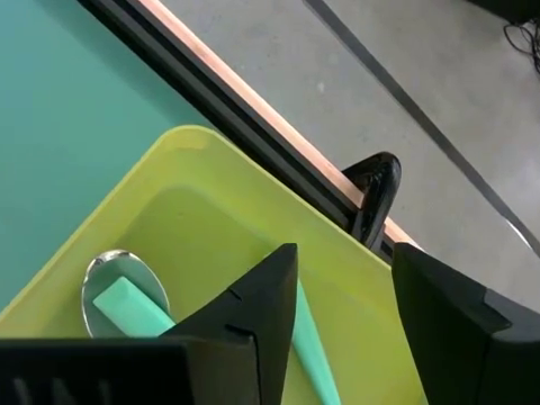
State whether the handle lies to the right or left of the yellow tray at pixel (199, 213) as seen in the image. right
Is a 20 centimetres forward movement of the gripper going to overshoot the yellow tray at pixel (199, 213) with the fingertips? yes
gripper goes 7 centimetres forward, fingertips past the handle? no
